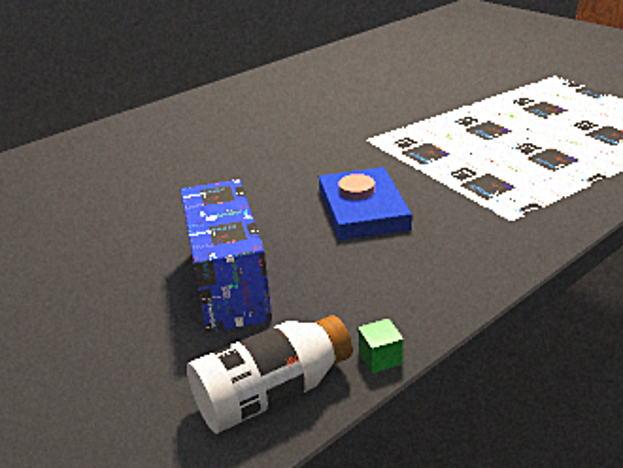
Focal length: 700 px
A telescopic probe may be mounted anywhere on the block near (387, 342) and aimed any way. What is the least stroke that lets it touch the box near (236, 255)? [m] 0.071
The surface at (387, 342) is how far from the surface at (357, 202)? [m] 0.191
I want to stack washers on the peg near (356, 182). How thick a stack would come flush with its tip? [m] 0.008
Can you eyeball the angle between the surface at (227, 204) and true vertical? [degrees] 90
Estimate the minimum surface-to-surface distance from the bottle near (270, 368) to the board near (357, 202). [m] 0.137
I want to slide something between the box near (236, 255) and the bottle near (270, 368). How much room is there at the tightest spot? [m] 0.043
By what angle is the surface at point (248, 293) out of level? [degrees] 90
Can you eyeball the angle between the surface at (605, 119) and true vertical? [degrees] 90
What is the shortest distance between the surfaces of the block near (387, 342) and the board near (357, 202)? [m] 0.136
